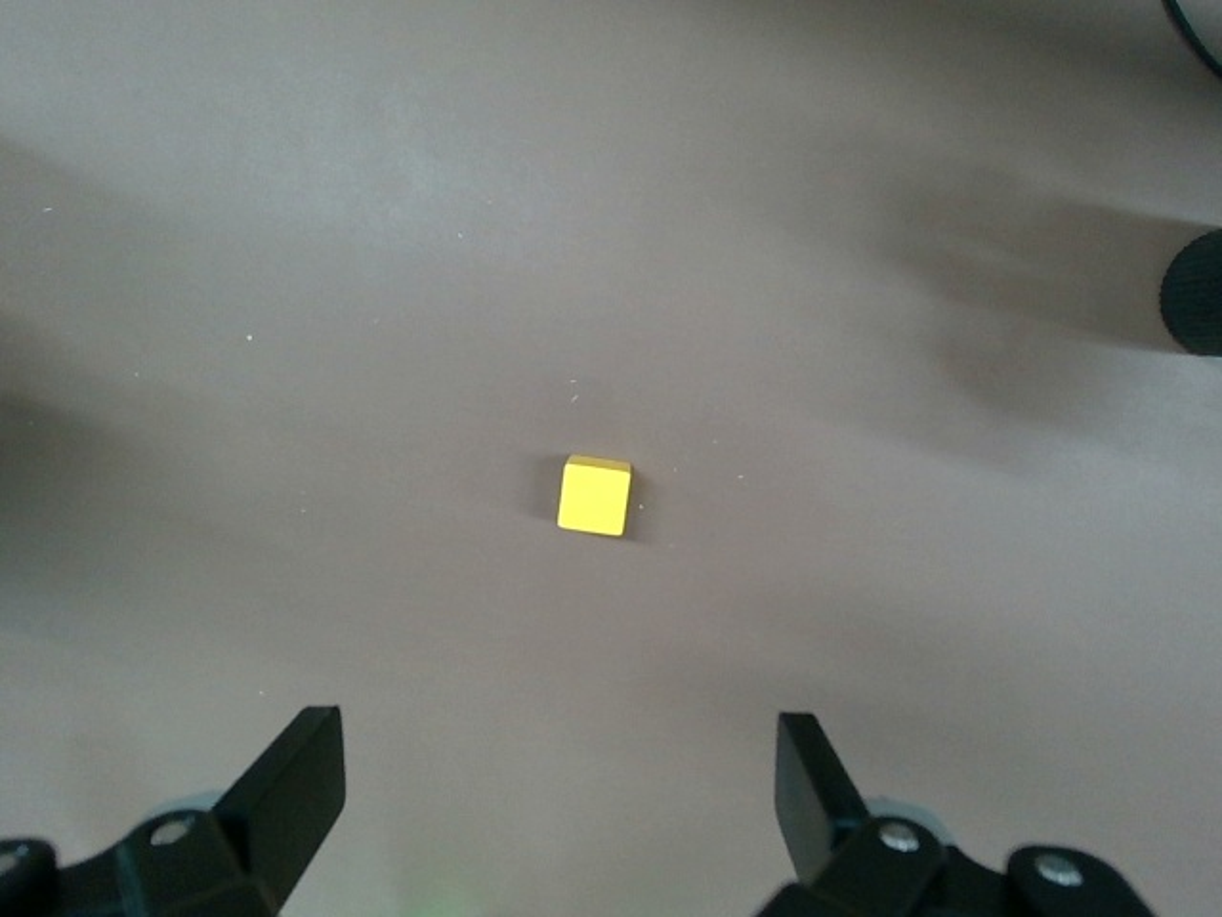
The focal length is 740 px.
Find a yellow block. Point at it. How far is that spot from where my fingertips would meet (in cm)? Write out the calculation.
Where the fingertips would meet: at (567, 730), depth ≈ 16.4 cm
Yellow block: at (596, 486), depth ≈ 55.2 cm
Ahead = object depth - fingertip depth = 55.2 - 16.4 = 38.8 cm
Right of the fingertips ≈ -0.3 cm
Down from the fingertips ≈ -4.1 cm
Straight-line distance = √(ahead² + right² + down²) = √(38.8² + (-0.3)² + (-4.1)²) = 39.0 cm
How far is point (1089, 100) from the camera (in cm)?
54.9
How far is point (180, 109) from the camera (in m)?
0.582
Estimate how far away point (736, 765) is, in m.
0.636
